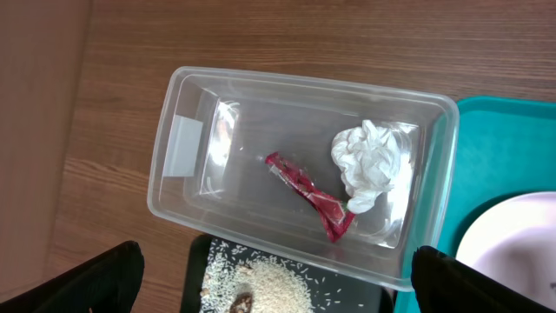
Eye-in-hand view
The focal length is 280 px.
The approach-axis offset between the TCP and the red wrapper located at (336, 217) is 21 cm.
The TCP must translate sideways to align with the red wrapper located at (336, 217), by 7 cm right.
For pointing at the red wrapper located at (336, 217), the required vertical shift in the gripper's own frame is down.
